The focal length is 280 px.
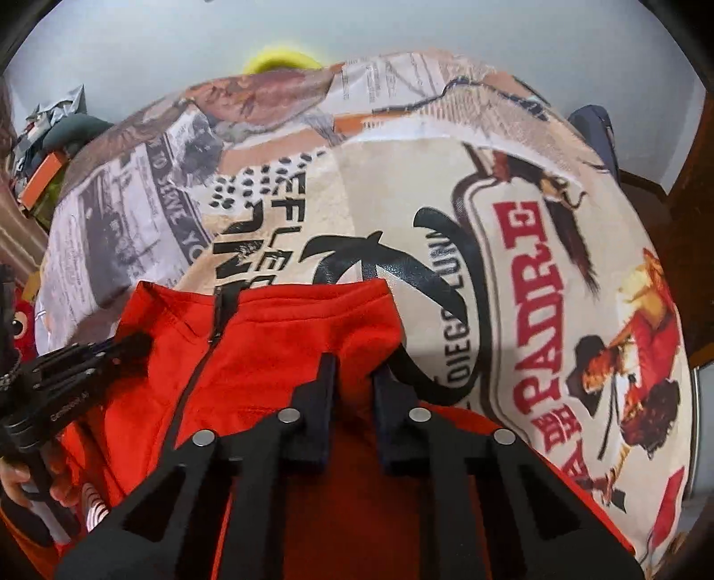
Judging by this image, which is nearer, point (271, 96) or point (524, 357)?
point (524, 357)

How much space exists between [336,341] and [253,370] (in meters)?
0.041

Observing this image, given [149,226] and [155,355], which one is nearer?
[155,355]

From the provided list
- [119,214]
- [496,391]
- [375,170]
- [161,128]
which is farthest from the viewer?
[161,128]

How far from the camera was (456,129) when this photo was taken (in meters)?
0.145

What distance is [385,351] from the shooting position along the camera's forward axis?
10.7 centimetres

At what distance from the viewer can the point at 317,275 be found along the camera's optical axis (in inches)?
5.57

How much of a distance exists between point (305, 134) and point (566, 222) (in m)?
0.225

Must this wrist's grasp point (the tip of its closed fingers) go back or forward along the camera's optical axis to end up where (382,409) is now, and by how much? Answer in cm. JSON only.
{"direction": "back", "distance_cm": 4.7}

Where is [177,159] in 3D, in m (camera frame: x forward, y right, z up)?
(0.221, -0.179, 0.143)

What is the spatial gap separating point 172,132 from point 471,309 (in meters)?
0.343

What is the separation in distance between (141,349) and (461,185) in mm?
242

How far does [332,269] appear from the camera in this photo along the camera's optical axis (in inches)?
5.52

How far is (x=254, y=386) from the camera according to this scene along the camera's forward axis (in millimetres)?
112

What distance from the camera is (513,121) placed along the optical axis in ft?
0.524

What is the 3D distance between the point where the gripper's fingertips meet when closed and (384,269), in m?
0.052

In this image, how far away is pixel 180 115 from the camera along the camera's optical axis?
23.2 centimetres

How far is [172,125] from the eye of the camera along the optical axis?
0.748 feet

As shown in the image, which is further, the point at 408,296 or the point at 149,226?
the point at 149,226

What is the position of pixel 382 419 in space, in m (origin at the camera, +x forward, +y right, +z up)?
(0.079, 0.011, -0.038)

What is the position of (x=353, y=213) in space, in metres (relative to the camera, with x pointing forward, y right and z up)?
(0.151, 0.003, 0.047)

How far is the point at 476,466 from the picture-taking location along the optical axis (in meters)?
0.061

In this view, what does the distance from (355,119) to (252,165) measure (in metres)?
0.104

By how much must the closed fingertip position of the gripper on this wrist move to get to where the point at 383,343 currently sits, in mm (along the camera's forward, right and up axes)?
(-21, 13, 17)

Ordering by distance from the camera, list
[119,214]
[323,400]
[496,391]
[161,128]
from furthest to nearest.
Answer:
[161,128] → [119,214] → [496,391] → [323,400]

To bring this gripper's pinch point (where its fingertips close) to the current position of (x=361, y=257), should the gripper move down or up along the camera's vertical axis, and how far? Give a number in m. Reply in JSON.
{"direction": "up", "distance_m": 0.056}

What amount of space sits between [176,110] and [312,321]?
1.083ft
